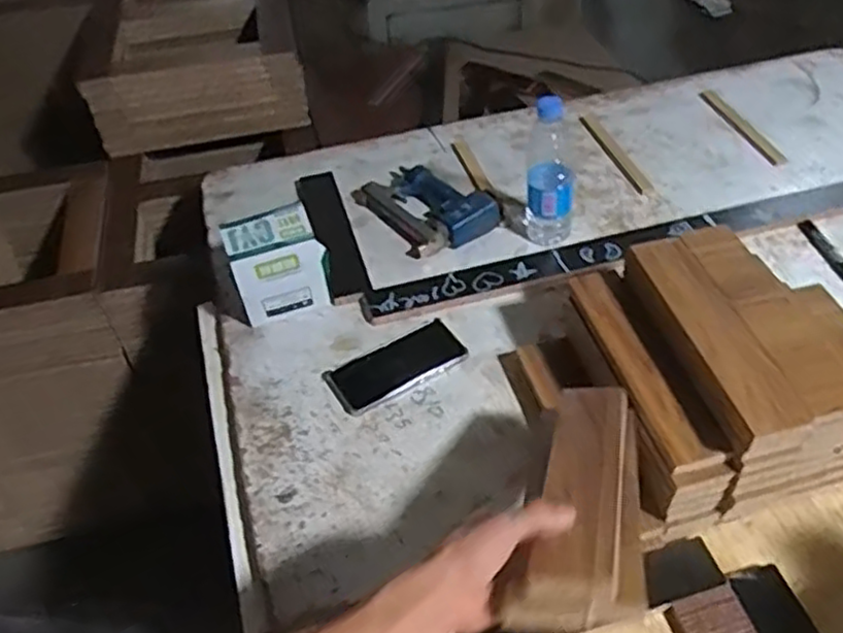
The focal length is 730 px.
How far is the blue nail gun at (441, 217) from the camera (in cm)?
109.9
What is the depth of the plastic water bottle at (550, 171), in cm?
100.1
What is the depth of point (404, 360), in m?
0.900
